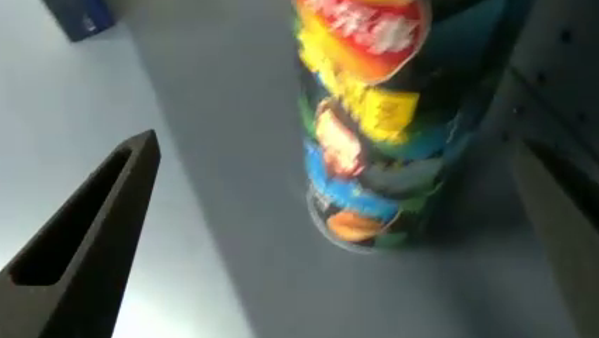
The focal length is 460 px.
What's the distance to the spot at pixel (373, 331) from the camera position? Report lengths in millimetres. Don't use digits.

Two hundred forty-four millimetres

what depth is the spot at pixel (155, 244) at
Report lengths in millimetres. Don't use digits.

Two hundred seventy-nine millimetres

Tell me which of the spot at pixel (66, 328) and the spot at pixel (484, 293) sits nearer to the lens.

The spot at pixel (66, 328)

